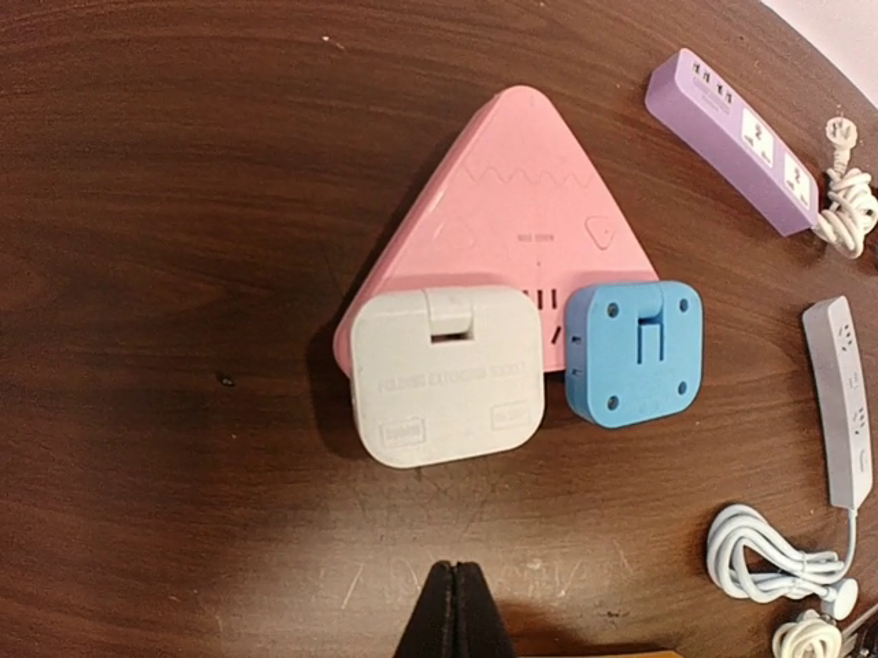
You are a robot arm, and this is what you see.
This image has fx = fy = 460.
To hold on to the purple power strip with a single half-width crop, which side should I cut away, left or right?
Left

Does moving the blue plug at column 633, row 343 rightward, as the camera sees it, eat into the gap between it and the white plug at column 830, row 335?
Yes

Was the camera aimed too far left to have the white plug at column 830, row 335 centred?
Yes

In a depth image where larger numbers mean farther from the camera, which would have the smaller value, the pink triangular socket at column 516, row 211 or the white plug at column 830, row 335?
The pink triangular socket

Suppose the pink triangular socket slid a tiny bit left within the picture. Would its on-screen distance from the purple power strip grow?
Yes

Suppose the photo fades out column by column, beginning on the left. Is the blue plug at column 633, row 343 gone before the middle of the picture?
No

